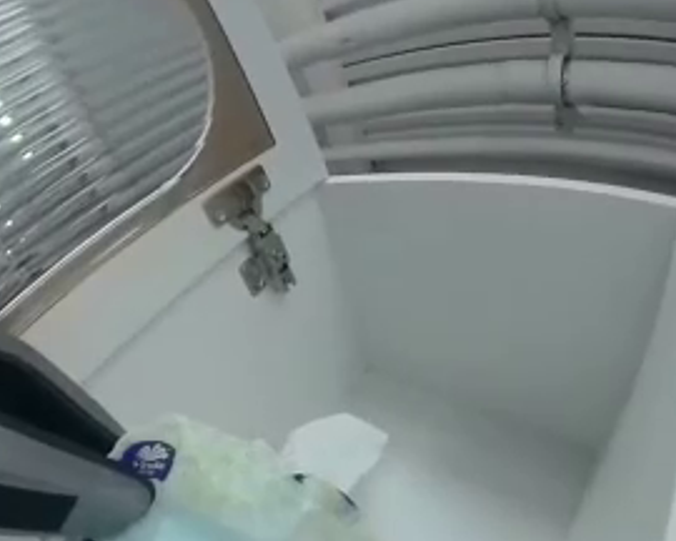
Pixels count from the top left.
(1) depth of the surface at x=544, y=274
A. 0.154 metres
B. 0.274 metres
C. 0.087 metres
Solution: B.
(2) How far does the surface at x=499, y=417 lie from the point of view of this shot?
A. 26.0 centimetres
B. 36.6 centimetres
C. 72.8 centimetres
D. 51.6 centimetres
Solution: B.
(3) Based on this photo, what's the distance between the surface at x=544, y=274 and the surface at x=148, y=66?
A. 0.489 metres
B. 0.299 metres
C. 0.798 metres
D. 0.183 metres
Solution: B.
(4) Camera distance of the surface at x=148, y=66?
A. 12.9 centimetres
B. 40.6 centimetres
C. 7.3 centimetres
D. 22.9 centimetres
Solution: D.
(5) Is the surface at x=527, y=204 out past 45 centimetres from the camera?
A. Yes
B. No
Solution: B.
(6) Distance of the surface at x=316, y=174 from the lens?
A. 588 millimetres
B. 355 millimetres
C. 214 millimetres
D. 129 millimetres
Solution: B.
